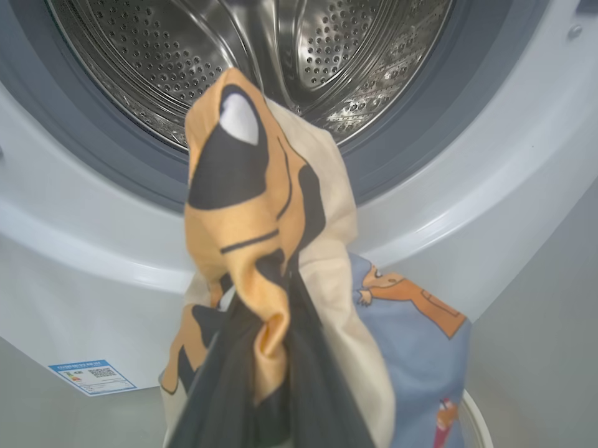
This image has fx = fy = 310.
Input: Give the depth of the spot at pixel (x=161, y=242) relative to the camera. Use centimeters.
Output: 25.7 cm.
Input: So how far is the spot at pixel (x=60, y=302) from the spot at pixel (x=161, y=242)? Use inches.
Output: 4.0 in.
